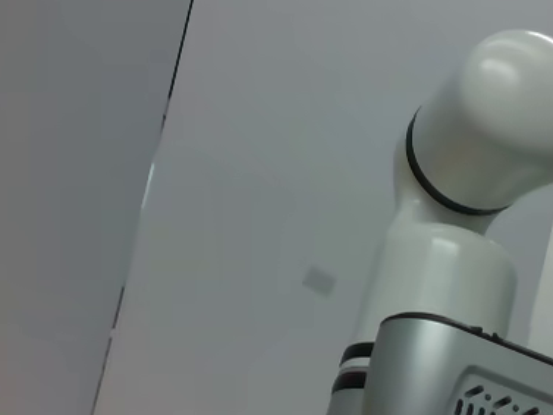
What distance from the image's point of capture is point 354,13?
3.012ft

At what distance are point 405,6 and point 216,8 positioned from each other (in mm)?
195

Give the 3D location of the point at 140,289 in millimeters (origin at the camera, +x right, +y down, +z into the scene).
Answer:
(-141, 85, 923)

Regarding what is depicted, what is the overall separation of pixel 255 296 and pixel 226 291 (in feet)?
0.103

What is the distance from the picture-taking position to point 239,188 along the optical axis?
0.917m

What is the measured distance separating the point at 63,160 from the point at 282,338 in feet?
0.911

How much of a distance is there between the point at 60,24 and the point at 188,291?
303 millimetres

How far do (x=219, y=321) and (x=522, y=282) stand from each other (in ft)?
0.986

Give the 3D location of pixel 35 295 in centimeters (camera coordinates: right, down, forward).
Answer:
(-20.8, 7.7, 77.5)

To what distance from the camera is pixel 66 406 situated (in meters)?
0.869

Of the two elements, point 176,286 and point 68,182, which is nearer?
point 68,182

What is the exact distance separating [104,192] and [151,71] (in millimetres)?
136

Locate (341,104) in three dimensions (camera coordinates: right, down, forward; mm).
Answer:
(65, -103, 907)

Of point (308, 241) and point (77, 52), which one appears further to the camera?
point (308, 241)

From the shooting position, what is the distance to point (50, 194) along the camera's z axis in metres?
0.768

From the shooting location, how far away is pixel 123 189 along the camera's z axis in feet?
2.932

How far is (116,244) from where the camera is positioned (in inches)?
35.40

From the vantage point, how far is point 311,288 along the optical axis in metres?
0.888

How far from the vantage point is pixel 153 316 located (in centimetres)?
91.7

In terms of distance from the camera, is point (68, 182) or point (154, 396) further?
point (154, 396)

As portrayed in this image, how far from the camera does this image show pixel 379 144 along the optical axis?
89.4 cm
